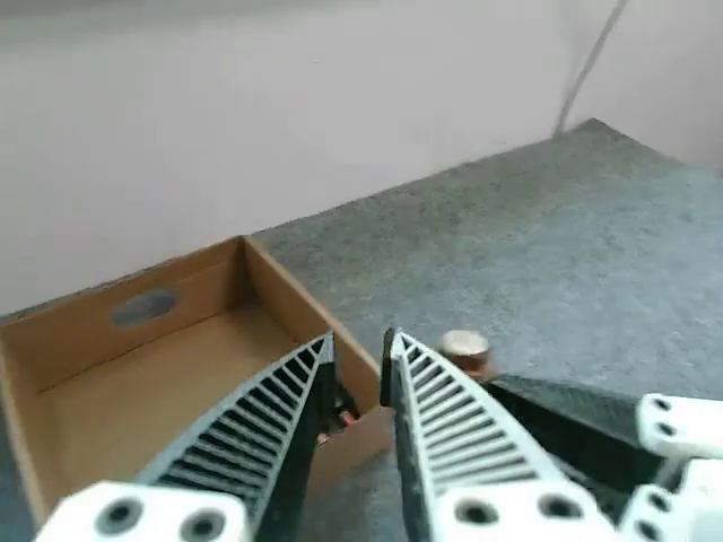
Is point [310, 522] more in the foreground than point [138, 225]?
yes
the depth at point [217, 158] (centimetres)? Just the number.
43.6
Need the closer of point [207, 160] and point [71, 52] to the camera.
point [71, 52]
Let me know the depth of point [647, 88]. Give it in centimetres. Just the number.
71.1
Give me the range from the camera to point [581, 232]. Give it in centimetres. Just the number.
49.7
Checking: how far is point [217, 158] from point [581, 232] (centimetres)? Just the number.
34.7
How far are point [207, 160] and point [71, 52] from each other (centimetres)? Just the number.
12.3
